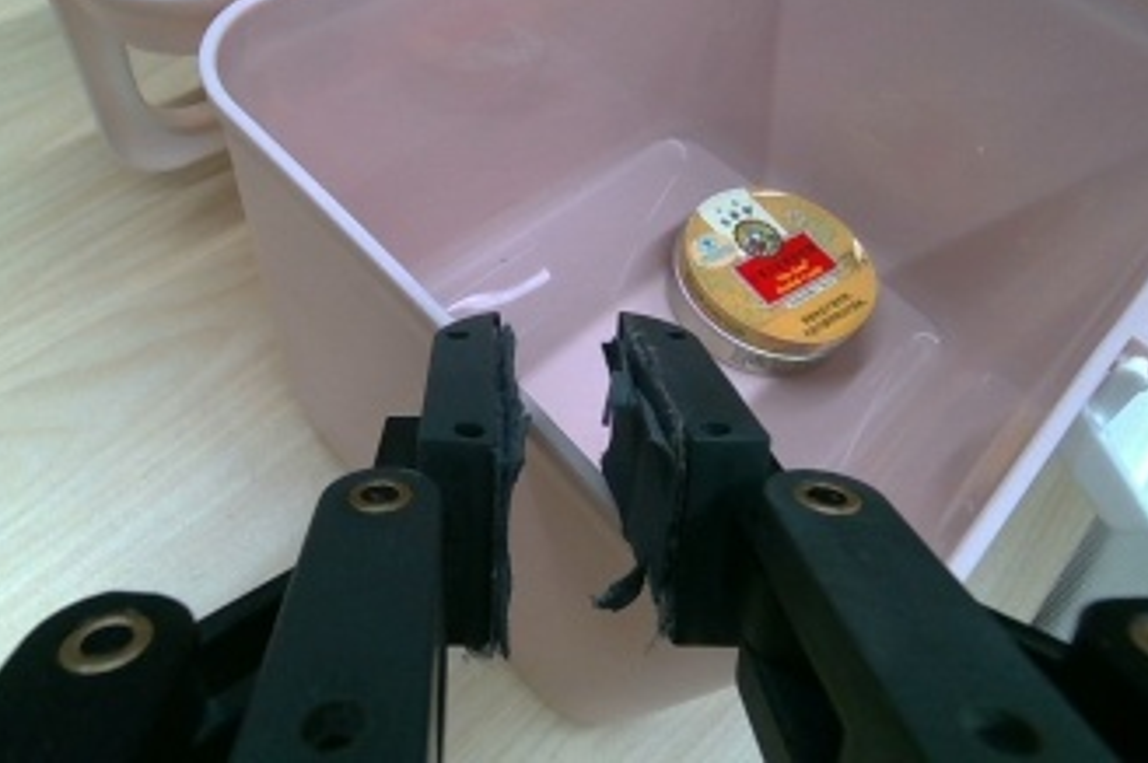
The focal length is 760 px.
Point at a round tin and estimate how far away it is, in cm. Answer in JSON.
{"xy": [771, 288], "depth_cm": 25.5}
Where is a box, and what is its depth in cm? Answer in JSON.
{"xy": [495, 89], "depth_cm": 22.9}
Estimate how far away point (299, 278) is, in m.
0.165
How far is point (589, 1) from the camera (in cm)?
23.1
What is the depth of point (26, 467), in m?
0.222
